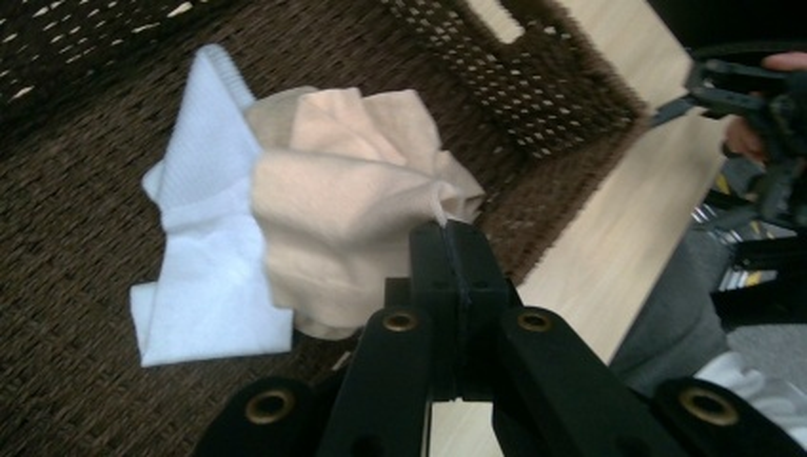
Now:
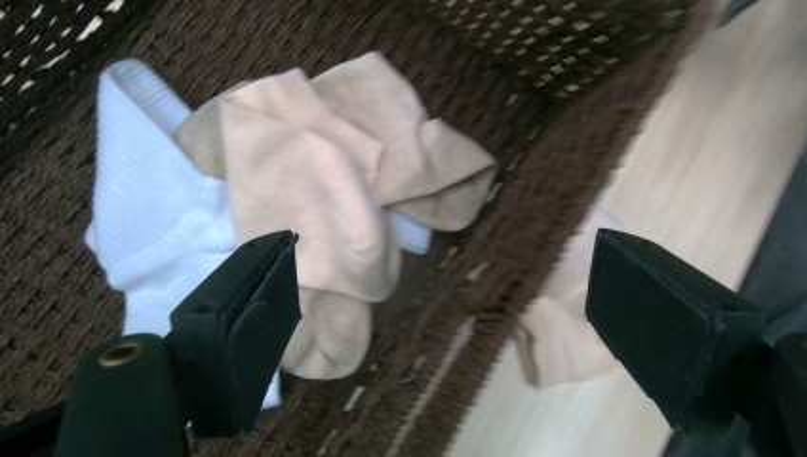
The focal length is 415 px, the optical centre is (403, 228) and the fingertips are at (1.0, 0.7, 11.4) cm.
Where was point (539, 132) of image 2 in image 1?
[514, 178]
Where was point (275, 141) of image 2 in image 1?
[335, 139]
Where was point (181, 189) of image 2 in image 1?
[241, 159]
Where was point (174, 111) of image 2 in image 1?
[242, 94]
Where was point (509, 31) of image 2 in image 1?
[511, 100]
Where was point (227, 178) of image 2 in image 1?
[290, 158]
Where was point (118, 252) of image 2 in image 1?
[178, 199]
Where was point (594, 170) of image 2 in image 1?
[567, 208]
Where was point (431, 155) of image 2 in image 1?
[440, 176]
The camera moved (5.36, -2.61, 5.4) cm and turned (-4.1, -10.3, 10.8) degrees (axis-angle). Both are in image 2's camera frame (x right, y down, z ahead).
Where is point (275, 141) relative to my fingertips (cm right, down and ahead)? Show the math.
Match in image 1: (335, 139)
Lens distortion: small
Corrected for the turn = (335, 139) rotated by (4.1, 10.3, -10.8) degrees = (391, 117)
Parallax in x = 391 - 275 = 116 px
Pixels from centre = 391 - 403 = -12 px
Depth = (focal length * move right - pixels from centre * move ahead) / parallax = (415 * 5.36 - (-12) * 5.4) / 116 = (2224.4 - (-64.8)) / 116 = 2289.2 / 116 = 19.7 cm
Right of the camera = (x - centre x) * depth / focal length = (275 - 403) * 19.7 / 415 = -6.1 cm
Down from the camera = (y - centre y) * depth / focal length = (141 - 228) * 19.7 / 415 = -4.1 cm
From the fingertips = (right, down, depth) - fingertips = (-6.1, -4.1, 19.7) - (1.0, 0.7, 11.4) = (-7.1, -4.8, 8.3) cm
Between the fingers? no
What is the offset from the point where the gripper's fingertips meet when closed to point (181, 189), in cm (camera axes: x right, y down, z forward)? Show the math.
Match in image 1: (241, 159)
Lens distortion: small
Corrected for the turn = (241, 159) rotated by (4.1, 10.3, -10.8) degrees = (308, 156)
Parallax in x = 308 - 181 = 127 px
Pixels from centre = 308 - 403 = -95 px
Depth = (focal length * move right - pixels from centre * move ahead) / parallax = (415 * 5.36 - (-95) * 5.4) / 127 = (2224.4 - (-513)) / 127 = 2737.4 / 127 = 21.6 cm
Right of the camera = (x - centre x) * depth / focal length = (181 - 403) * 21.6 / 415 = -11.6 cm
Down from the camera = (y - centre y) * depth / focal length = (189 - 228) * 21.6 / 415 = -2.0 cm
From the fingertips = (right, down, depth) - fingertips = (-11.6, -2.0, 21.6) - (1.0, 0.7, 11.4) = (-12.6, -2.7, 10.2) cm
Between the fingers? no
